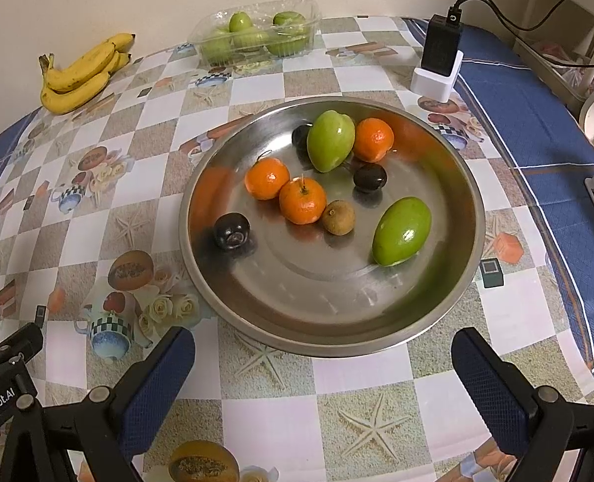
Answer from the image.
* **the spot at pixel [349, 478] distance to camera:** 15 centimeters
* **the spot at pixel [431, 391] distance from lens:** 18 centimeters
* **the spot at pixel [182, 456] camera distance:** 17 centimeters
* **foreground pick, the spot at pixel [218, 404] vs the spot at pixel [151, 74]:** the spot at pixel [218, 404]
* **spatial distance the spot at pixel [151, 74] to the spot at pixel [431, 391]:** 58 centimeters
* **est. distance the spot at pixel [218, 404] to the spot at pixel [349, 478]:** 10 centimeters
